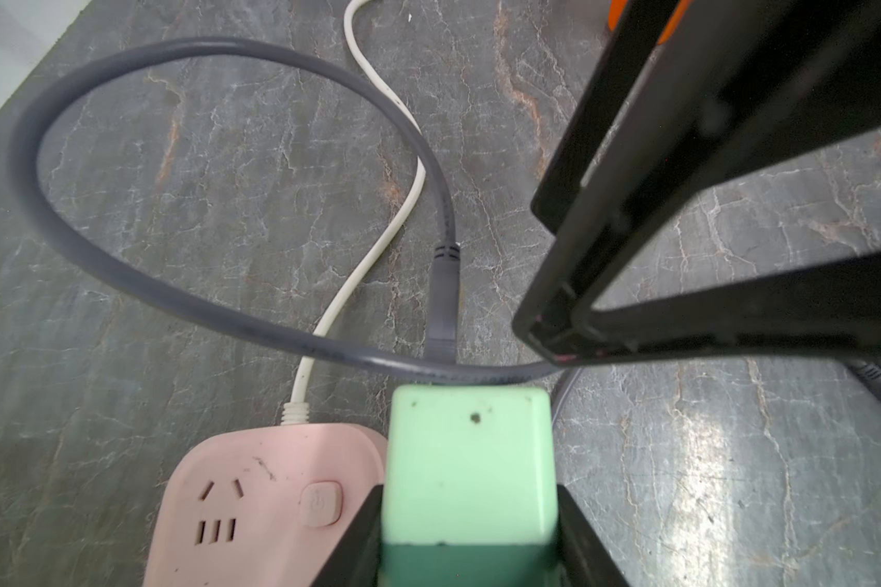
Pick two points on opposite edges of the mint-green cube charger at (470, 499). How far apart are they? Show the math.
Physical span ~ 3.8 cm
Opposite edges: (383, 499), (556, 499)
Span in the image = 556 - 383 = 173 px
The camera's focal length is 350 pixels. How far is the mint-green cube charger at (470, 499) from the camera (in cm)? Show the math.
Depth = focal length * physical span / span in the image = 350 * 3.8 / 173 = 7.7 cm
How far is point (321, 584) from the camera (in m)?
0.062
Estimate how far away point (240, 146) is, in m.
0.248
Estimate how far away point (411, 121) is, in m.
0.237
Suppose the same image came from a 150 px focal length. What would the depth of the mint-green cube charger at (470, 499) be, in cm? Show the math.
Depth = focal length * physical span / span in the image = 150 * 3.8 / 173 = 3.3 cm
